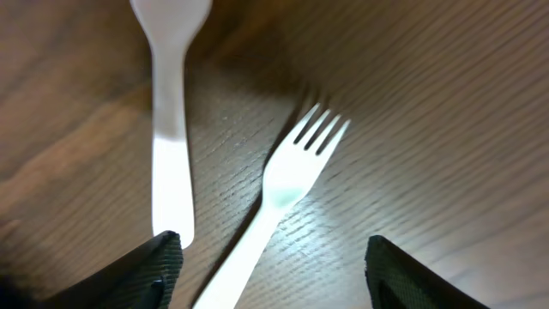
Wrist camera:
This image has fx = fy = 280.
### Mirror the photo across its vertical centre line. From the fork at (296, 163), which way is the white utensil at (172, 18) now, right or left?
right

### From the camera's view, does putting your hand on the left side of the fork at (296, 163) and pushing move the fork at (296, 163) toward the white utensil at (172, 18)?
no

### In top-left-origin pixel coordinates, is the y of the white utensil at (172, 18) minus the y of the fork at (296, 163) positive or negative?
negative

